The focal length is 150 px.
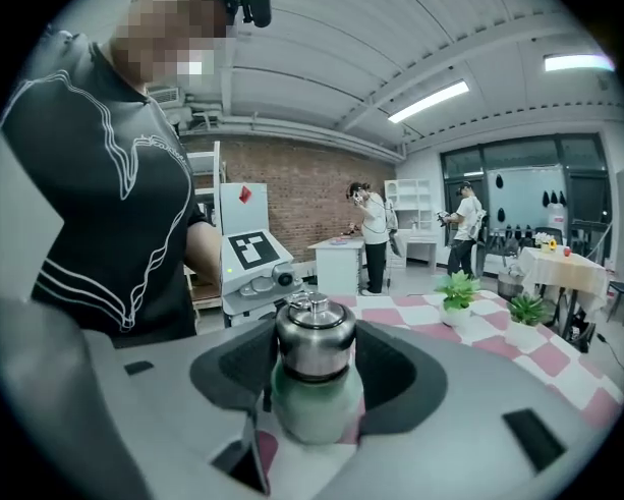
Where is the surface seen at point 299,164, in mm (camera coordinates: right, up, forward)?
(-213, 1462, 2415)

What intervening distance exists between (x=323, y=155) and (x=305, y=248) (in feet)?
5.801

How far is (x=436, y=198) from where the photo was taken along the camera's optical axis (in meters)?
2.734

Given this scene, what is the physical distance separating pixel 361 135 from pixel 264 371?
3742mm

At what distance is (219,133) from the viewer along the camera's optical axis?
1.799 metres

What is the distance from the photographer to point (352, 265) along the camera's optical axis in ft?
5.554

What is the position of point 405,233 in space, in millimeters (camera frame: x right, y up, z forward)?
(1780, 304, 2636)

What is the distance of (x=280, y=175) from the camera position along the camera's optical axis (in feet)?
7.588

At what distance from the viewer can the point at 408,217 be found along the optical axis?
3058mm

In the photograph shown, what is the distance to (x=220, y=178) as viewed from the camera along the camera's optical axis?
182.4 centimetres

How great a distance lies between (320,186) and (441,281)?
2666 mm

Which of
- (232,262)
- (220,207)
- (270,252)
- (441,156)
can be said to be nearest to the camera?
(232,262)

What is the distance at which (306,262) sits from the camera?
2.667 metres

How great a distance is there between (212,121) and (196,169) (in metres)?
0.783

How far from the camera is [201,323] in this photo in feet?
4.507

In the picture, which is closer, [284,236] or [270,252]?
[270,252]

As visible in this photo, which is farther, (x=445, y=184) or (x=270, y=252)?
(x=445, y=184)

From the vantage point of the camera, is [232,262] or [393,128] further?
[393,128]

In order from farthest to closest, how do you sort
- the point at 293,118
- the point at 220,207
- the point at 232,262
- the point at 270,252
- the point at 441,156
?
1. the point at 441,156
2. the point at 293,118
3. the point at 220,207
4. the point at 270,252
5. the point at 232,262

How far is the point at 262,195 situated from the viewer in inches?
66.48

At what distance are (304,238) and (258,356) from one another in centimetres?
257.5

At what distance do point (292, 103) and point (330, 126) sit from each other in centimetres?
92.5

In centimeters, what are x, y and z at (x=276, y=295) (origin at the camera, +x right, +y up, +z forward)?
(-4.2, -5.4, 17.4)
